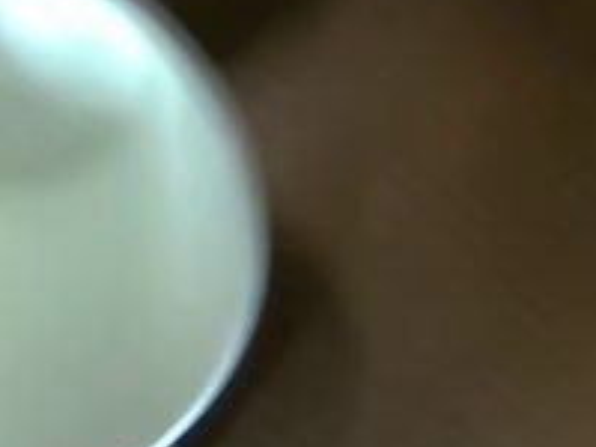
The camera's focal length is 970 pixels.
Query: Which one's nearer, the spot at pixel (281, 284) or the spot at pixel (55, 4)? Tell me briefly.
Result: Should be the spot at pixel (55, 4).
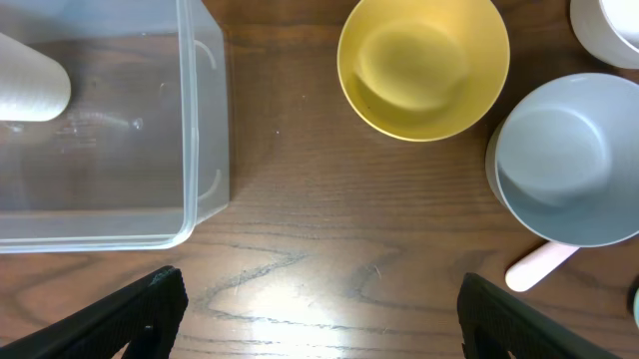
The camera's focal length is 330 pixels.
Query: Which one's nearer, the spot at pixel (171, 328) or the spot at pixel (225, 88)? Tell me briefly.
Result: Should be the spot at pixel (171, 328).
